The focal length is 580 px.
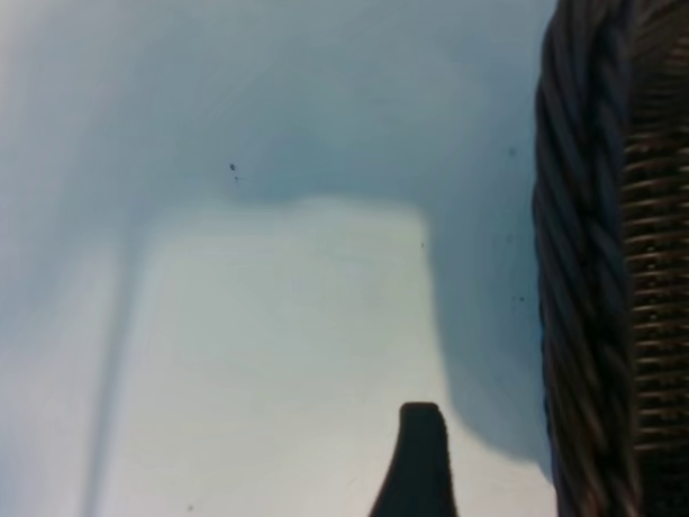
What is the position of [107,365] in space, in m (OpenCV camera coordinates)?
(-0.101, 0.046, 0.252)

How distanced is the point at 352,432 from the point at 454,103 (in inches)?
5.92

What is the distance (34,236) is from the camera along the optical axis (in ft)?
0.819

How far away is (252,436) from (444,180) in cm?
13.9

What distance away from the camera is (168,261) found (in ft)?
0.822

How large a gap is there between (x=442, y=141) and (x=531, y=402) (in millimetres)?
122

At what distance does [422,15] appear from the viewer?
0.254 meters

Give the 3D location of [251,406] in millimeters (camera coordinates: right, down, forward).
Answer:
(-40, 63, 252)

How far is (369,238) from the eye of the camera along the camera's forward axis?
25.3cm

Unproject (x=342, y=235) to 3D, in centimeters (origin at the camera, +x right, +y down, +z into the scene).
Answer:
(-0.1, -1.0, 25.2)

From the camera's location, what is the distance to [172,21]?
0.248 metres

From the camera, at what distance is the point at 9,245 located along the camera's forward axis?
0.817 feet

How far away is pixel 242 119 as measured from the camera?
0.818 ft

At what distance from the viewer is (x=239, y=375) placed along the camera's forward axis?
0.824 ft

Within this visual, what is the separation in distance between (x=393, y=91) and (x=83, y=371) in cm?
18.0

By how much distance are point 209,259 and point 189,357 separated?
4.3 cm

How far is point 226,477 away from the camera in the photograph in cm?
25.3

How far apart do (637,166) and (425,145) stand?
90mm
